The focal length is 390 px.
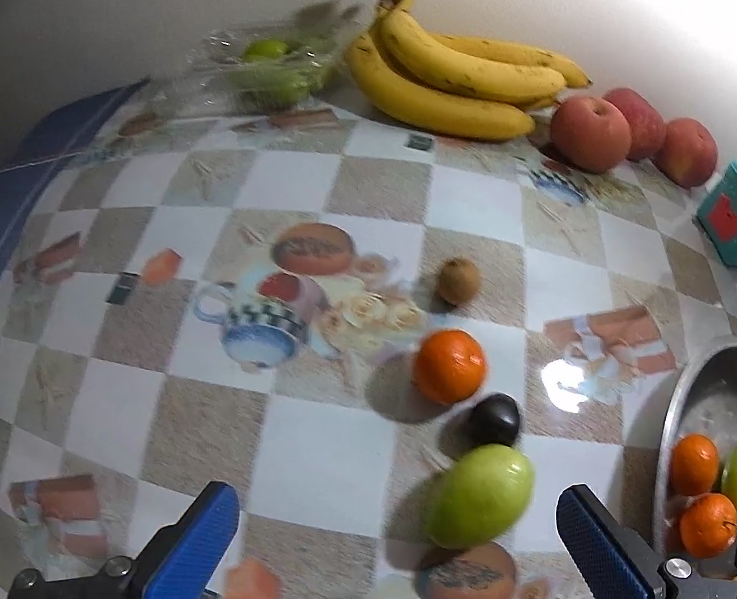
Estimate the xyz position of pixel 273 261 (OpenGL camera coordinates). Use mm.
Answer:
(-58, 25, -232)

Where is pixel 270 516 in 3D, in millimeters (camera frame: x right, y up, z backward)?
(-49, -101, -157)

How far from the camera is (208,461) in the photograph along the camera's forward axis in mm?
171

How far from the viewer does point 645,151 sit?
0.293m

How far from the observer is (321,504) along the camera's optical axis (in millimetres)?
161

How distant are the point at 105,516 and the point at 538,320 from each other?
0.908 ft

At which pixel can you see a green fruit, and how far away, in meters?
[480, 496], 0.132 meters

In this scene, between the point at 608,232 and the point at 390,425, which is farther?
the point at 608,232

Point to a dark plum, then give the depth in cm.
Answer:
[492, 420], 16.2 cm

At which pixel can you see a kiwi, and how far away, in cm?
(456, 280), 20.0 cm

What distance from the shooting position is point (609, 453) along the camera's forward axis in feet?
0.559

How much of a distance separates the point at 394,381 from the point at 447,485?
65mm

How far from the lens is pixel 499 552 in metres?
0.147

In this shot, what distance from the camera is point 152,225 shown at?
0.825 feet

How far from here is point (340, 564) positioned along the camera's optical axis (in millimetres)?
146

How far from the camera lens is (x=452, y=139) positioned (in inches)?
11.68

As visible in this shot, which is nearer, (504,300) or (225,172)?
(504,300)

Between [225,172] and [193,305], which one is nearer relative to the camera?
[193,305]

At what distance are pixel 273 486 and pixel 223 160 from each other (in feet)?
0.805

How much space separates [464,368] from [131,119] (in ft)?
1.447
